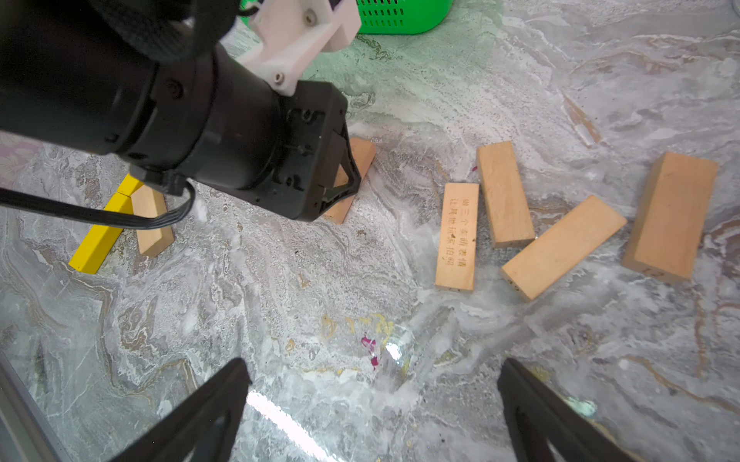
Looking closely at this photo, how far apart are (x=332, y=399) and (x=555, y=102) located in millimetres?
279

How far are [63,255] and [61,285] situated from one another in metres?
0.044

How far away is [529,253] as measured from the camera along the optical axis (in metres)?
0.168

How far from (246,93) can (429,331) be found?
0.558ft

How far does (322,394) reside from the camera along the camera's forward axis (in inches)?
7.35

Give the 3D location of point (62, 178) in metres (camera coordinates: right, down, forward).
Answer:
(-0.481, -0.070, 0.405)

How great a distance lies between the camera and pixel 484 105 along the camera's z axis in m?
0.234

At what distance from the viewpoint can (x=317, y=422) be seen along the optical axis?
18.2 centimetres

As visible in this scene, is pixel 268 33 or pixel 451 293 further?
pixel 451 293

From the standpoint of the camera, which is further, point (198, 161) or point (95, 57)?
point (198, 161)

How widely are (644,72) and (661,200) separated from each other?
0.375 ft

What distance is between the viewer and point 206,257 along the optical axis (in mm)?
263

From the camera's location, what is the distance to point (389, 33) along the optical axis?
299 millimetres

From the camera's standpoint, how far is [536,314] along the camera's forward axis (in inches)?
6.61

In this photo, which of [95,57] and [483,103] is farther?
[483,103]

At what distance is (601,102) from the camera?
20.5 centimetres

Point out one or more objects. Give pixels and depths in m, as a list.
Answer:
- marble table [281,300]: 0.222 m

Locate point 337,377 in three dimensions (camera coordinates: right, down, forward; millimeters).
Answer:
(-23, 102, 188)
